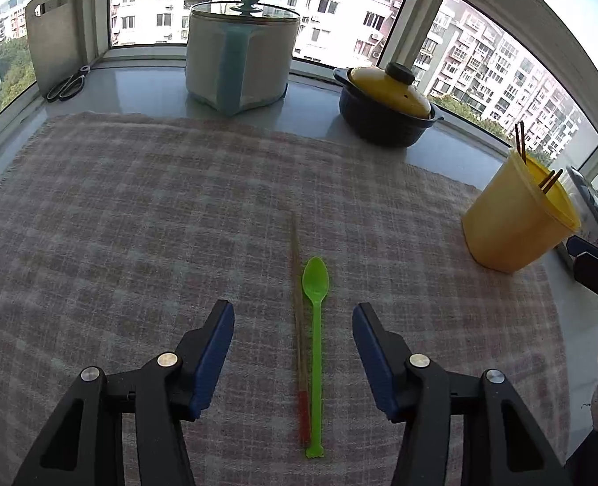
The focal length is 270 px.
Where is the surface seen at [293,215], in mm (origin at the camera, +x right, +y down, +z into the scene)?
(-6, -29, 283)

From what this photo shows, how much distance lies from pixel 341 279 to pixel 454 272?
6.16 inches

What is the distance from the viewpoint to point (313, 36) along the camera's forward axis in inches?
17.43

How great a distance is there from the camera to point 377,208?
0.319 meters

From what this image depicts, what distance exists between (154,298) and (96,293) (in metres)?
0.058

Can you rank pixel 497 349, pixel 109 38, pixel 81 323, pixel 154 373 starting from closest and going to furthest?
pixel 154 373 < pixel 81 323 < pixel 497 349 < pixel 109 38

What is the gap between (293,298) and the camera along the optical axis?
0.234m

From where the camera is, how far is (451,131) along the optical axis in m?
0.548

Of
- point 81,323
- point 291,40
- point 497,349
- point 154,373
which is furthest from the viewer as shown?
point 291,40

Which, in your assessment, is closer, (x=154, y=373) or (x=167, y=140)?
(x=154, y=373)

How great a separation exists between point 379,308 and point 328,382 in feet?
0.287

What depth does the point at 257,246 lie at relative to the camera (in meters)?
0.253

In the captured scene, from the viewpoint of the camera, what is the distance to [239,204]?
274mm

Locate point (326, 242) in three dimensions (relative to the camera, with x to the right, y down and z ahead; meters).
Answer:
(0.027, -0.001, 0.274)

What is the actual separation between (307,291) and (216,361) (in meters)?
0.153

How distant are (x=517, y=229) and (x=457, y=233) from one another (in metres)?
0.097

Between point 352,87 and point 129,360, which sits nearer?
point 129,360

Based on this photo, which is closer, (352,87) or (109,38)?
(352,87)

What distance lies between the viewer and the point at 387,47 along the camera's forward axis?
43.1 cm

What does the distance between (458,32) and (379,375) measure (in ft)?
2.154

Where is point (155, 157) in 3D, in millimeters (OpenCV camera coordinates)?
(-171, -101, 282)

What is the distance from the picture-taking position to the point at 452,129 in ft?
1.814

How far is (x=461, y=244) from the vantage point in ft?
1.072
